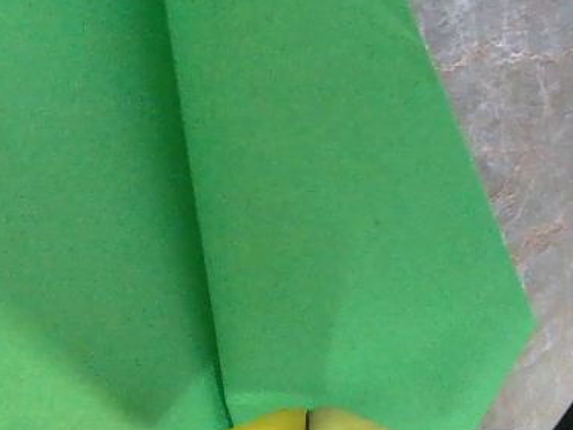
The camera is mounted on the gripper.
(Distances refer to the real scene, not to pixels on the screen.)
Distance from pixel (238, 327) to pixel (94, 366)? Roughly is fine. Reply in plain English.
In the real scene, pixel (94, 366) and pixel (238, 327) are separated by 1 in, point to point.

What is the distance between the camera and pixel (438, 329)? Roughly is fine. Reply in plain English.
Pixel (438, 329) appears at a camera distance of 4 in.

how far away is pixel (238, 327) from the camera in this shot
Roughly is fine. Reply in plain English.
In this image, the depth of pixel (238, 327) is roughly 4 in.

Kindly provide the distance between pixel (171, 241) and pixel (438, 329). Roughly is fine. Reply in plain English.
The distance of pixel (171, 241) from pixel (438, 329) is about 2 in.

What's the camera's distance to pixel (5, 421)? Roughly is fine. Reply in plain English.
Looking through the camera, pixel (5, 421) is about 3 in away.

how far away is pixel (77, 381) from the camera in this shot
Roughly is fine. Reply in plain English.
From the lens, pixel (77, 381) is about 4 in away.

